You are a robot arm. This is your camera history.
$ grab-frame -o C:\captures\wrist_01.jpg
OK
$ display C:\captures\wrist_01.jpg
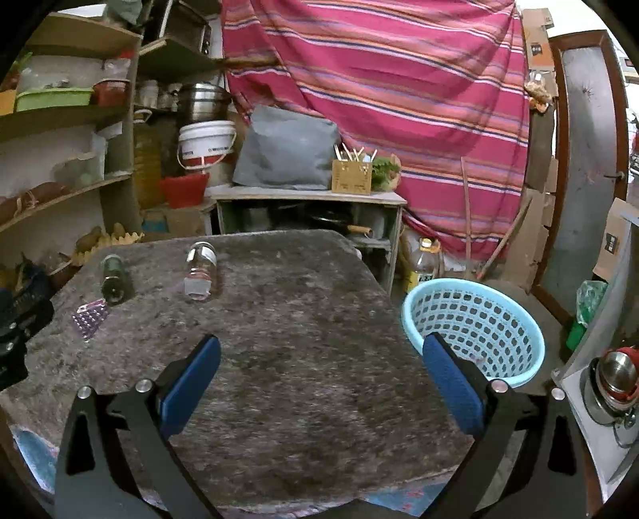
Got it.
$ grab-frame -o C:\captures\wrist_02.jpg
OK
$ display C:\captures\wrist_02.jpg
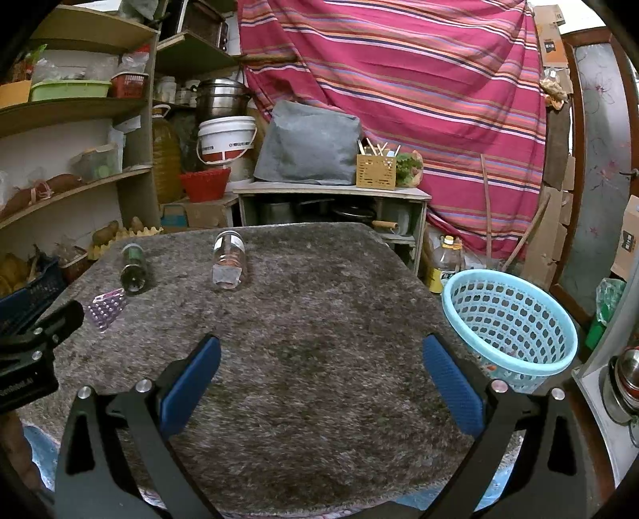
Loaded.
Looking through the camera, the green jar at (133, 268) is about 321 mm away.
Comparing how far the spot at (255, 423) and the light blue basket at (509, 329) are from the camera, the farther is the light blue basket at (509, 329).
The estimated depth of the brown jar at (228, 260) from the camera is 342 mm.
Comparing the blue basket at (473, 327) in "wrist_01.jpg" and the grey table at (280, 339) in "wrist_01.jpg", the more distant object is the blue basket.
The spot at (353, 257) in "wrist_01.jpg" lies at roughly 504 mm from the camera.
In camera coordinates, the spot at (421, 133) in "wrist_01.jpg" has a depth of 1096 mm.
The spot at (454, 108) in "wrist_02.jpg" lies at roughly 982 mm from the camera.
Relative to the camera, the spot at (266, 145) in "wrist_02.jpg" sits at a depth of 1021 mm.
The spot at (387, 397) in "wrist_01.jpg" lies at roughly 211 mm from the camera.
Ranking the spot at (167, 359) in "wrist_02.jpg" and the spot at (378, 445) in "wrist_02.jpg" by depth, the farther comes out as the spot at (167, 359) in "wrist_02.jpg".
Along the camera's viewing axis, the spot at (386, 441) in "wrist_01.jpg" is 167 mm out.
